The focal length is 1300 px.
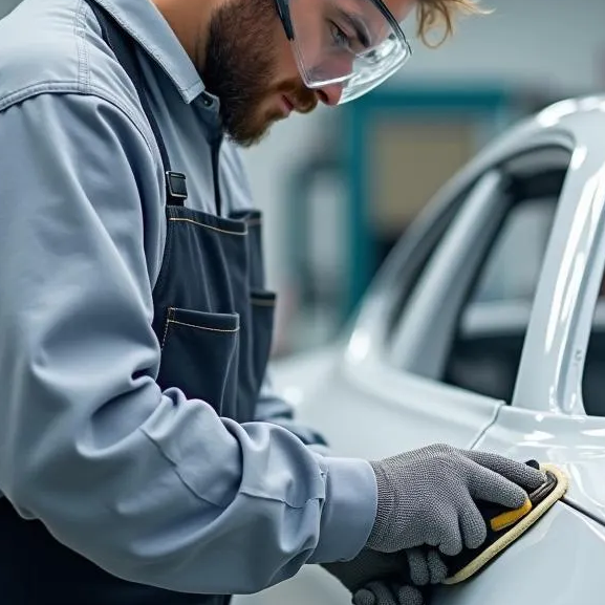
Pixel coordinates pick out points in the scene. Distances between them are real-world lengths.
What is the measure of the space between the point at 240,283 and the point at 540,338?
40 cm

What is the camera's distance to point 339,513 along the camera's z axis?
130 centimetres

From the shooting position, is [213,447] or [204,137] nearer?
[213,447]

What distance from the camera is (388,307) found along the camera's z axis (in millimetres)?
2812

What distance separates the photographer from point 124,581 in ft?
4.79

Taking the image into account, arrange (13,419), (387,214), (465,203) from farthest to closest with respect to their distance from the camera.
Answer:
(387,214)
(465,203)
(13,419)

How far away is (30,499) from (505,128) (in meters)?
8.54

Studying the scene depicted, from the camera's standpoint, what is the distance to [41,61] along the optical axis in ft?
4.20

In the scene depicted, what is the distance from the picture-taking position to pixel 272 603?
2343 mm

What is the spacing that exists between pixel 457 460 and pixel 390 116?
866 centimetres

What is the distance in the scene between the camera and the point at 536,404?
1.62 metres

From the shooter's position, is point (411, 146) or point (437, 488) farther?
point (411, 146)

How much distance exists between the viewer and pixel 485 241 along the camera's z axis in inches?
98.6

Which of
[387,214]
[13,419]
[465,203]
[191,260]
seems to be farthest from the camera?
[387,214]

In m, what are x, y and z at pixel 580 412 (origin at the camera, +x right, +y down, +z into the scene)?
(0.34, 0.14, 1.59)

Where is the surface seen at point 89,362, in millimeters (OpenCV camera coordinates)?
(-191, 54, 1174)

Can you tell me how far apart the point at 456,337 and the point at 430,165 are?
24.9 ft

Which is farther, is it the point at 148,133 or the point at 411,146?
the point at 411,146

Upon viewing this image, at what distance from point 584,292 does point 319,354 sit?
1.61m

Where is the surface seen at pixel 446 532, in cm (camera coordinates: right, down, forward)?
(15, 24, 134)

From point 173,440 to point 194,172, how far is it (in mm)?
450

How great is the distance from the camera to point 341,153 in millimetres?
9556

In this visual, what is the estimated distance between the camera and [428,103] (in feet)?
31.7
